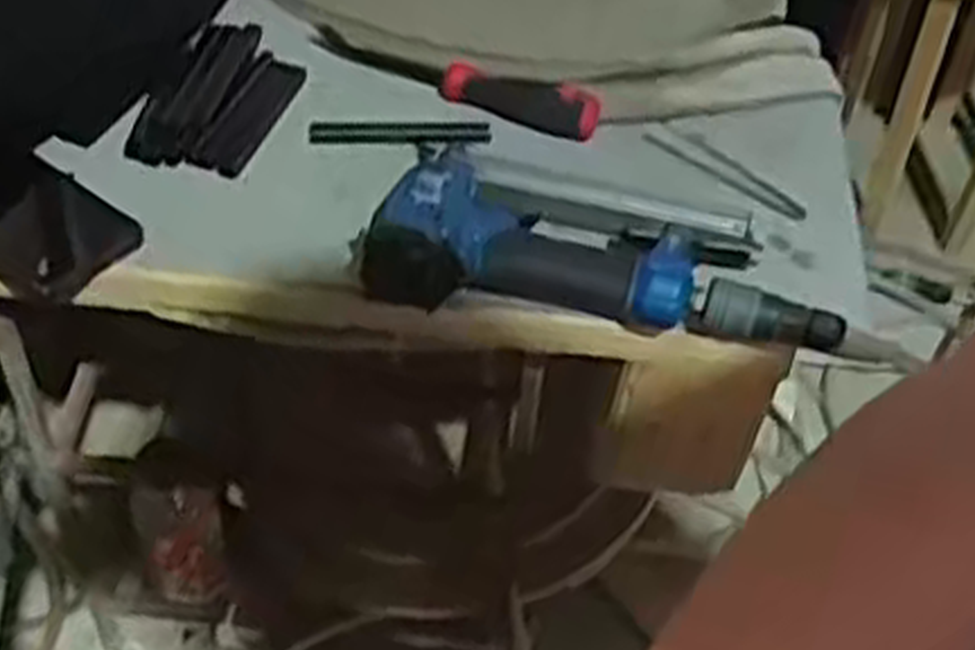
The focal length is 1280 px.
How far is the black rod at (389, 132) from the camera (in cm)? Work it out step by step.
Opposite edges: (308, 134), (490, 134)
Actual size ≈ 11.3 cm
Size in the image = 490 − 308 = 182 px
Distance from the camera = focal length × actual size / size in the image = 1280 × 11.3 / 182 = 79.5 cm
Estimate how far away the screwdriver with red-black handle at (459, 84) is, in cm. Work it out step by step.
Opposite edges: (317, 41), (602, 108)
Actual size ≈ 18.8 cm
Size in the image = √((602 − 317)² + (108 − 41)²) = 293 px
Distance from the camera = focal length × actual size / size in the image = 1280 × 18.8 / 293 = 82.1 cm
